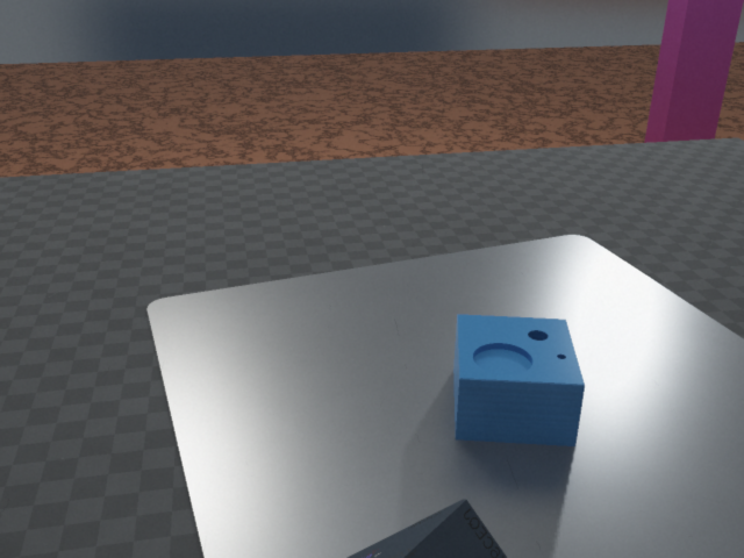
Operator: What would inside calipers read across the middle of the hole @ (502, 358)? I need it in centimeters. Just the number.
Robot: 3
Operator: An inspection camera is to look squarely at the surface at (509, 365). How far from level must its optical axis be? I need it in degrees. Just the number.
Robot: 90
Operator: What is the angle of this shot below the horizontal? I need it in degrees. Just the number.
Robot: 27
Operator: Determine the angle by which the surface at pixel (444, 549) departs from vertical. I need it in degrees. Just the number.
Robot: 50
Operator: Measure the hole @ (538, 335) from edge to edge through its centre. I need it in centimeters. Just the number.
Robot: 1
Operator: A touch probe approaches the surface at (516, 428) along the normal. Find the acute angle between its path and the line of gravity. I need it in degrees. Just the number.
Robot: 90
